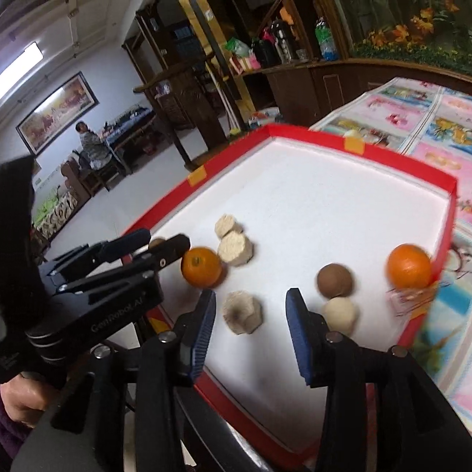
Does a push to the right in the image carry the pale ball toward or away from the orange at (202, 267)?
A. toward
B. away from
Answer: B
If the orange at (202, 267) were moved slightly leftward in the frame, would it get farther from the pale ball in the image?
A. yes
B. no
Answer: A
